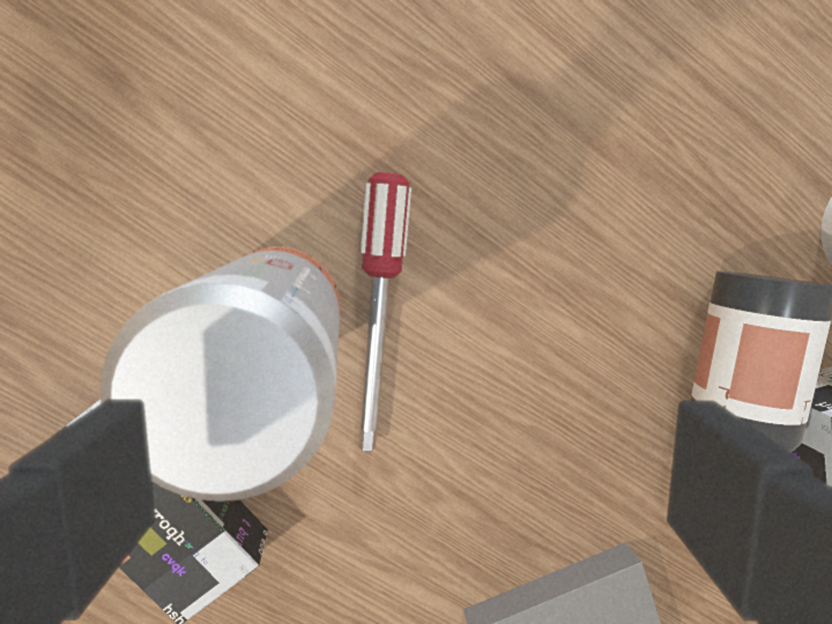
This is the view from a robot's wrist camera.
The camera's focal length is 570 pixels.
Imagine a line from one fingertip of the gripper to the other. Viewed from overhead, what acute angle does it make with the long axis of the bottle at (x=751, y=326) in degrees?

Approx. 84°.

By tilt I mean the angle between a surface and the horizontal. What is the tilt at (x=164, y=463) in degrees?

Approx. 0°.

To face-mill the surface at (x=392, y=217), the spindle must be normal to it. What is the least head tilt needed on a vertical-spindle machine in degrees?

Approx. 6°.

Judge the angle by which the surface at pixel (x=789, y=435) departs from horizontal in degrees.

Approx. 10°.

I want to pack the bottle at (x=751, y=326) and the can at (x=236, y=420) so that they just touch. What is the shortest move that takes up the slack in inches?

Approx. 6.7 inches.

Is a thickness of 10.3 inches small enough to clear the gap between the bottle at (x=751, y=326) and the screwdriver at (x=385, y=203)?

No.

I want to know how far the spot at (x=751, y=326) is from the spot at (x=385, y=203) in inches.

Approx. 6.6 inches.

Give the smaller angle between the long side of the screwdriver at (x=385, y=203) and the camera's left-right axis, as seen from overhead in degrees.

Approx. 85°.

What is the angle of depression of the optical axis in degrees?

Approx. 78°.

